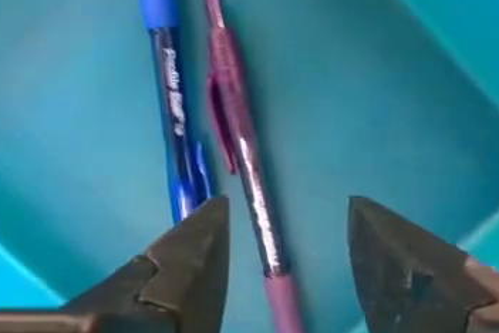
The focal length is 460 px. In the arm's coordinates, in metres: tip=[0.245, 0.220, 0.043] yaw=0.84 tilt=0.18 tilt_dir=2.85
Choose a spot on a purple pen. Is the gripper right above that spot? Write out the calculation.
Purple pen: pixel (245, 170)
Where the gripper would land: (296, 165)
Offset right in the picture ~ -0.017 m
Offset up in the picture ~ 0.000 m
Picture right, in the arm's axes = (cos(yaw), sin(yaw)) = (cos(0.84), sin(0.84)) = (0.667, 0.745)
Picture up, in the arm's axes = (-sin(yaw), cos(yaw)) = (-0.745, 0.667)
Move = offset right * picture right + offset up * picture up = -0.017 * (0.667, 0.745) + 0.000 * (-0.745, 0.667) = (-0.011, -0.013) m
Target = tip + move = (0.245, 0.220) + (-0.011, -0.013) = (0.234, 0.207) m
Distance to move = sqrt((-0.011)**2 + (-0.013)**2) = 0.017 m
Lined up (within 0.02 m)? 0.017 < 0.02, so yes
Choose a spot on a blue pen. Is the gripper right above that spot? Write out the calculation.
Blue pen: pixel (158, 64)
Where the gripper would land: (296, 165)
Offset right in the picture ~ -0.045 m
Offset up in the picture ~ 0.036 m
Picture right, in the arm's axes = (cos(yaw), sin(yaw)) = (cos(0.84), sin(0.84)) = (0.667, 0.745)
Picture up, in the arm's axes = (-sin(yaw), cos(yaw)) = (-0.745, 0.667)
Move = offset right * picture right + offset up * picture up = -0.045 * (0.667, 0.745) + 0.036 * (-0.745, 0.667) = (-0.057, -0.010) m
Target = tip + move = (0.245, 0.220) + (-0.057, -0.010) = (0.188, 0.210) m
Distance to move = sqrt((-0.057)**2 + (-0.010)**2) = 0.058 m
Lined up (within 0.02 m)? 0.058 >= 0.02, so no
